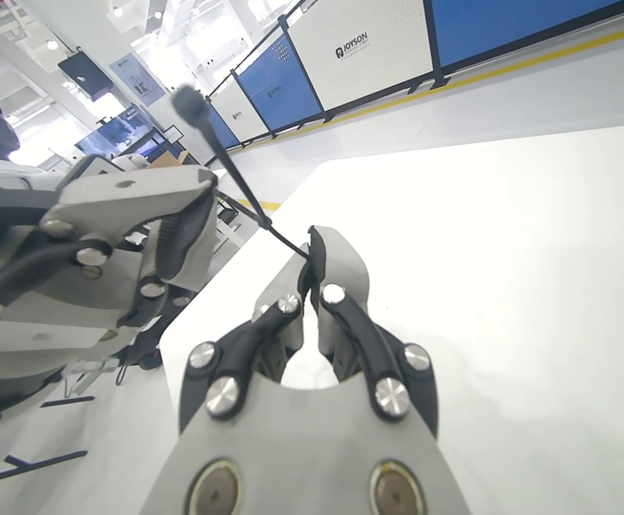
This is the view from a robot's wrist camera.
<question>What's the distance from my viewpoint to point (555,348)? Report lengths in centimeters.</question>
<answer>16.9 cm</answer>
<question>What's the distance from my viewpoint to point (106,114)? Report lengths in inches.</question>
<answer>160.8 in</answer>
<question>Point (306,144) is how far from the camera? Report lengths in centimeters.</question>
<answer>266.8 cm</answer>
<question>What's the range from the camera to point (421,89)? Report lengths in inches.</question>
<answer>80.4 in</answer>
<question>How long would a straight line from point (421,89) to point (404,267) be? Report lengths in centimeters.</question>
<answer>246.5 cm</answer>
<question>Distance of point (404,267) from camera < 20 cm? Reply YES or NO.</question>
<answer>NO</answer>
